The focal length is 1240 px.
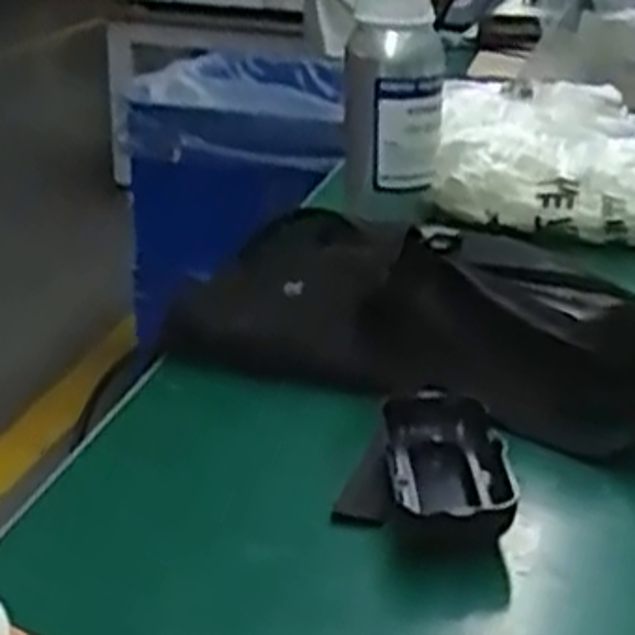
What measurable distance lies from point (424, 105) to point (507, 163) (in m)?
0.076

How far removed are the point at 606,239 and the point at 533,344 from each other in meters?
0.286

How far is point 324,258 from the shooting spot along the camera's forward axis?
725 millimetres

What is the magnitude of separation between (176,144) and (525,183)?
1.217 m

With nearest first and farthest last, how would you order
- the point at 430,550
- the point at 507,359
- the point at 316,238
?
the point at 430,550
the point at 507,359
the point at 316,238

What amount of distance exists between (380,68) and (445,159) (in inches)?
3.31

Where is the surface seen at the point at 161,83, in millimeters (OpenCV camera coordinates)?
(-268, -406, 2196)

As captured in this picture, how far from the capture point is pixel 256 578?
1.681ft

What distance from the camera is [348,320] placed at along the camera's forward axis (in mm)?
704

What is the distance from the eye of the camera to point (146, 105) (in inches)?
85.10

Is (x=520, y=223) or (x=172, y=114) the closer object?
(x=520, y=223)

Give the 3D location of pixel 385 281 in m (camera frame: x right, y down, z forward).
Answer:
(0.037, -0.020, 0.682)

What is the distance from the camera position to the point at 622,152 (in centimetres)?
91.0

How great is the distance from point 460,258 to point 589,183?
0.798 ft

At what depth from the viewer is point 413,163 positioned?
3.072 feet

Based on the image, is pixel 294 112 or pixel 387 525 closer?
pixel 387 525

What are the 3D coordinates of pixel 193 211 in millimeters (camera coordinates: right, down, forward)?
(-192, -165, 1976)

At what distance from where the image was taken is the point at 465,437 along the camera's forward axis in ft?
1.998

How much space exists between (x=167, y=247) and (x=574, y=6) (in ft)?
2.987

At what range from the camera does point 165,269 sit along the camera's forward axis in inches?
82.84

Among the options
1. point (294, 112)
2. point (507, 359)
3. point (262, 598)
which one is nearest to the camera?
point (262, 598)

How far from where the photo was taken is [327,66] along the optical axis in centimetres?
252.1
